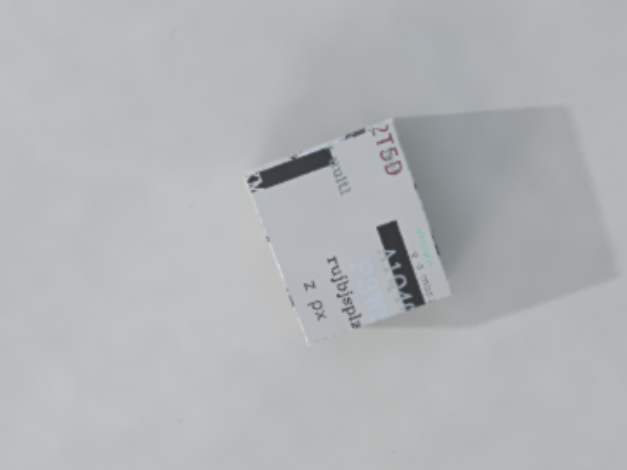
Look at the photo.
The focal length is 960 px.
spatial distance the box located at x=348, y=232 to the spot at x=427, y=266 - 3.8 centimeters
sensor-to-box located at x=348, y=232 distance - 41.9 centimeters
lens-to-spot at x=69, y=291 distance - 46.5 centimeters
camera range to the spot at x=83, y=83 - 45.0 centimeters
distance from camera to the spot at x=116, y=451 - 47.6 centimeters
